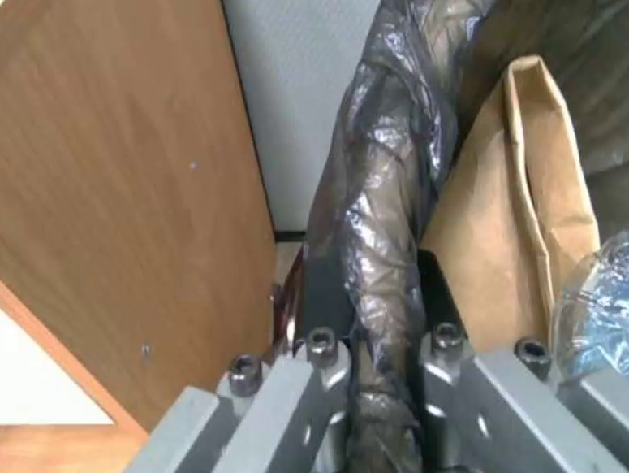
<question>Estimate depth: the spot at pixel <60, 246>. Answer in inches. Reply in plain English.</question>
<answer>About 7.9 in from the camera.</answer>
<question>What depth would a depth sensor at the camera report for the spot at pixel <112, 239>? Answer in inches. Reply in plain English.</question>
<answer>Close to 9.5 in.</answer>
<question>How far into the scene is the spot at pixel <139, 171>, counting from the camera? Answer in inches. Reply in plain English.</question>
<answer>10.7 in from the camera.</answer>
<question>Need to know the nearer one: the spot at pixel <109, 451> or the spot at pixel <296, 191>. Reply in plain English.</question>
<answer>The spot at pixel <109, 451> is nearer.</answer>
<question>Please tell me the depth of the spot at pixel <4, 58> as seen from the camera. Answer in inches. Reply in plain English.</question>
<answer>6.8 in.</answer>
